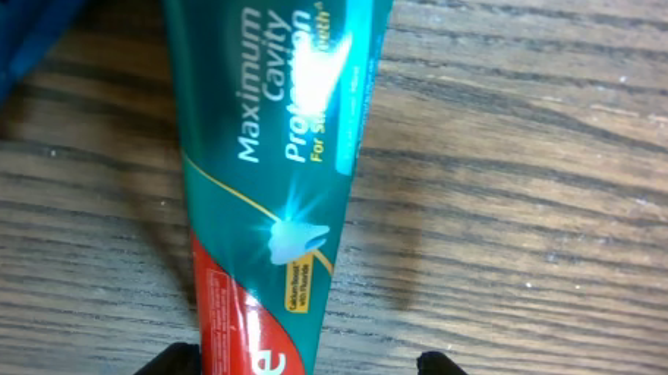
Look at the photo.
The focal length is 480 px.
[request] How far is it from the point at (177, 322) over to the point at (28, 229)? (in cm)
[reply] 3.6 centimeters
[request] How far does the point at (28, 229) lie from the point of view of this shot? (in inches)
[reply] 3.4 inches
